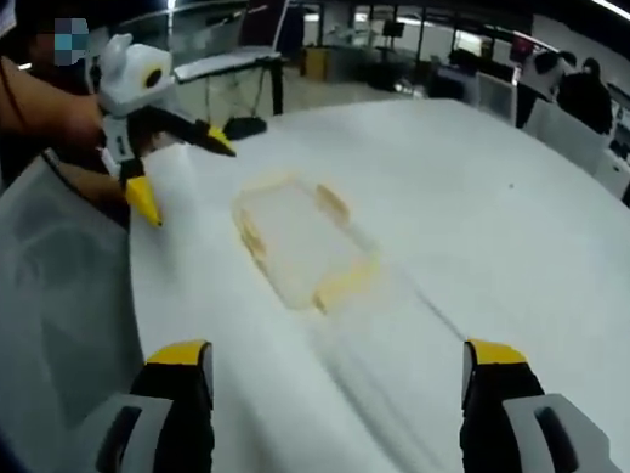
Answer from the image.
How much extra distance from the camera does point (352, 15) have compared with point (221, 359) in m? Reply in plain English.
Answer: In this image, point (352, 15) is behind point (221, 359) by roughly 3.328 m.
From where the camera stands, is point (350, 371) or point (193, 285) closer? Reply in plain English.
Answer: Looking at point (350, 371) and point (193, 285), what sits nearer the lens is point (350, 371).
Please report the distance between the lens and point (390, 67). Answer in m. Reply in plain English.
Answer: The estimated depth of point (390, 67) from the camera is 3.865 m.
